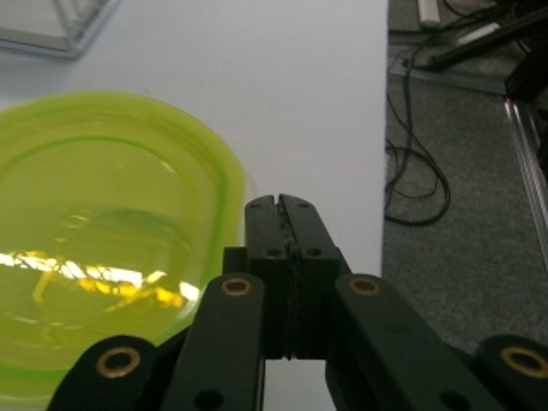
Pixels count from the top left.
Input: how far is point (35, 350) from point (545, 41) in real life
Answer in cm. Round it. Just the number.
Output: 147
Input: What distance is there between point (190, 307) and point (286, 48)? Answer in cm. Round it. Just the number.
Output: 19
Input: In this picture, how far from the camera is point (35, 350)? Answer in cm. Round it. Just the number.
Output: 13
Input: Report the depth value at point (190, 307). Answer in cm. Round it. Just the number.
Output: 15
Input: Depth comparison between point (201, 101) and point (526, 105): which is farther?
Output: point (526, 105)
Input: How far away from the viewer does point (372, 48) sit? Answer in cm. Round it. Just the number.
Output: 27
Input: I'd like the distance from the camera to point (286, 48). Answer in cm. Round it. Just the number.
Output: 26
